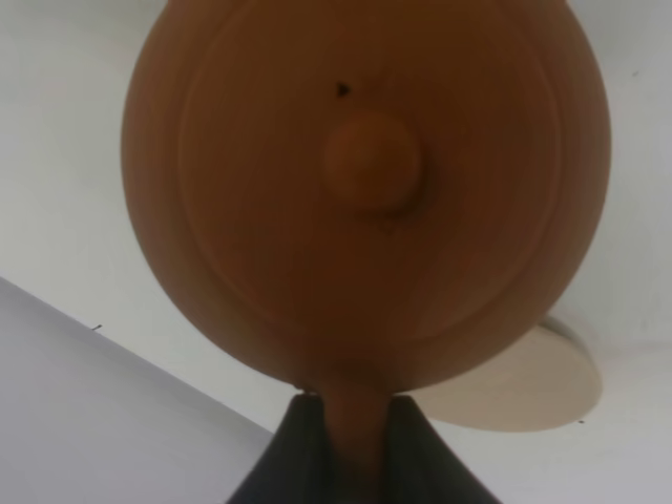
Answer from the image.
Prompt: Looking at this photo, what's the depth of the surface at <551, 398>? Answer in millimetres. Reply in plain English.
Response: Depth: 310 millimetres.

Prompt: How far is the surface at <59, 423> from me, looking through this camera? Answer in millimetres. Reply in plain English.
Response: 352 millimetres or so.

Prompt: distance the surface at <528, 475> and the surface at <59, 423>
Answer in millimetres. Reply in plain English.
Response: Looks like 281 millimetres.

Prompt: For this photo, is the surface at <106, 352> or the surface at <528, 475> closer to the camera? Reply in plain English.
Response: The surface at <106, 352> is in front.

